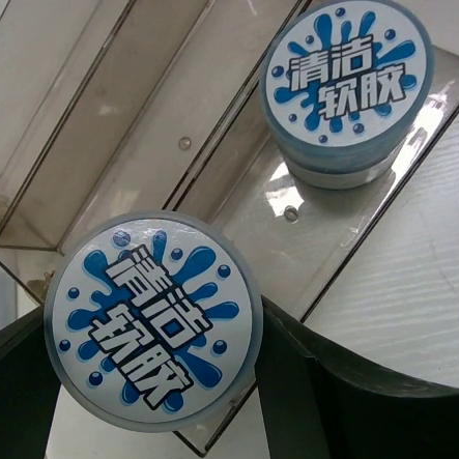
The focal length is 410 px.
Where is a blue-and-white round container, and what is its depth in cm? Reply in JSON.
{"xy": [345, 80], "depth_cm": 15.8}
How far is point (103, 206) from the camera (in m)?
0.276
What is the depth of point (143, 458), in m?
0.256
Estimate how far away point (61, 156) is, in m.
0.233
